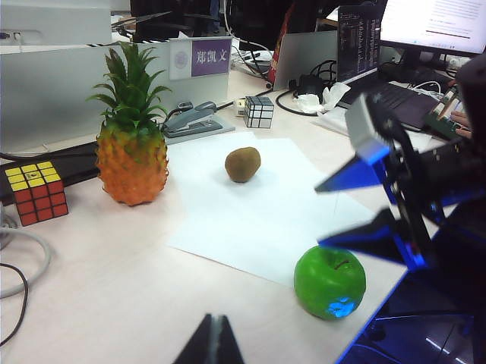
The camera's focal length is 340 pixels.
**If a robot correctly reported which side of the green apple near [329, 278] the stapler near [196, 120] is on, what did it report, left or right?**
Left

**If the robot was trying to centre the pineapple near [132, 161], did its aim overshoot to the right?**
Yes

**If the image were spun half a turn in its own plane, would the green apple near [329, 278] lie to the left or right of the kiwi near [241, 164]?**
Left

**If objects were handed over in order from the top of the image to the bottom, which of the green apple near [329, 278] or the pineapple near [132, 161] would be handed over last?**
The green apple

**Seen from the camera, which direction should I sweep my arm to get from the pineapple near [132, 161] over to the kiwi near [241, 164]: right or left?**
Right

